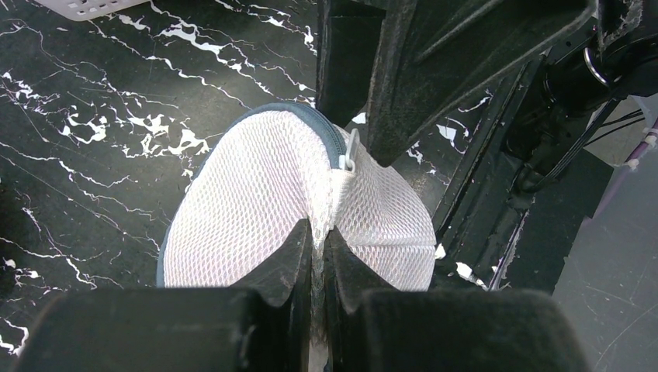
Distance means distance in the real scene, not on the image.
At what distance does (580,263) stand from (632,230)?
0.07 meters

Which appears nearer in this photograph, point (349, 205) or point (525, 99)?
point (349, 205)

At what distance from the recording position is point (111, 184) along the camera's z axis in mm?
304

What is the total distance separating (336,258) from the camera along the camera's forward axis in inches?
3.94

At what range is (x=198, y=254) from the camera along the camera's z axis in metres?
0.18

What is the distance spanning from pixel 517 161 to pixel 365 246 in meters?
0.26

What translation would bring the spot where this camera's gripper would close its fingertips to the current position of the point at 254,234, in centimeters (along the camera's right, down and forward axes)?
(-3.1, 0.3, 1.5)

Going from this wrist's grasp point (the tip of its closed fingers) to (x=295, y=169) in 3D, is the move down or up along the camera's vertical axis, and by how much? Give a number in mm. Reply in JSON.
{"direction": "up", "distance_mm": 27}

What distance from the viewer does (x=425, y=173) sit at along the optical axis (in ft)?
1.09

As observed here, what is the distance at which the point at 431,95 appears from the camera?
10.9cm

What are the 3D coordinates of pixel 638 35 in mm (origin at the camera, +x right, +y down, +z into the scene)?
(228, -112, 240)

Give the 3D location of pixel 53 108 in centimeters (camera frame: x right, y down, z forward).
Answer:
(-25.5, -7.7, 31.3)

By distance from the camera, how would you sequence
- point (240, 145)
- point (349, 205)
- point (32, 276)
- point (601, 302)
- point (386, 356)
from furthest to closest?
point (601, 302) → point (32, 276) → point (240, 145) → point (349, 205) → point (386, 356)

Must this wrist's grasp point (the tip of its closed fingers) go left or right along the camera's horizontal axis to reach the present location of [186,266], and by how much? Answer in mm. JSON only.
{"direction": "left", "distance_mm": 75}

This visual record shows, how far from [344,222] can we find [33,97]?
344mm

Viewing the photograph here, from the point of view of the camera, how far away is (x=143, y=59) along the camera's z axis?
0.33 metres

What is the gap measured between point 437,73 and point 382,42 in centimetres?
2.0

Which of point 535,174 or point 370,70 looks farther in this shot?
point 535,174

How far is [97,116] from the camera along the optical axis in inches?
12.42

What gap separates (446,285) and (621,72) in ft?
0.74

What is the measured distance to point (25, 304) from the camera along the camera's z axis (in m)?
0.28

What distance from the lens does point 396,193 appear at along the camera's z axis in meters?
0.20

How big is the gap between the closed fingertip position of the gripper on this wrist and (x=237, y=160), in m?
0.07

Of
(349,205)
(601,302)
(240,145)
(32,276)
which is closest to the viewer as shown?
(349,205)

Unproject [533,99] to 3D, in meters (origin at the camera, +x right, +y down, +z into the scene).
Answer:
(0.223, -0.095, 0.351)

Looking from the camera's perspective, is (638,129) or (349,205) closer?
(349,205)

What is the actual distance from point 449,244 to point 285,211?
0.726 feet
